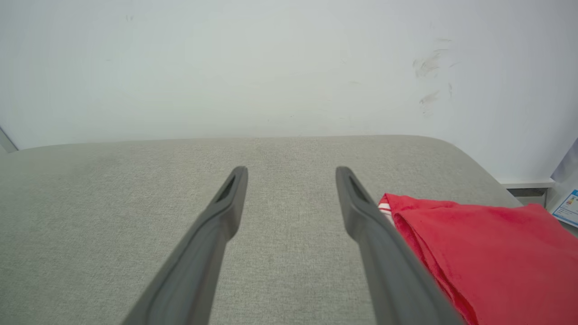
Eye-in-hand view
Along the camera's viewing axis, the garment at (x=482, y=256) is 0.20 m out.
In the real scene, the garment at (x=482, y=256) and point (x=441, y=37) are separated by 0.53 m, point to point.
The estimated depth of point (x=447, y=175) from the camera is 0.34 m.
